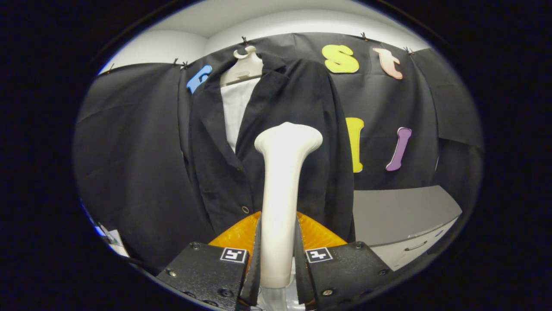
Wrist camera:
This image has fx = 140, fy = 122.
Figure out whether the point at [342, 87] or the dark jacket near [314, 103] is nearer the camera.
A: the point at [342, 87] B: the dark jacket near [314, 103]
B

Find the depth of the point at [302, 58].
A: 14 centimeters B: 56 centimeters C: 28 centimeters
B

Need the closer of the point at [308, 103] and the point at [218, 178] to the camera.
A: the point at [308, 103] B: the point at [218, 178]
A

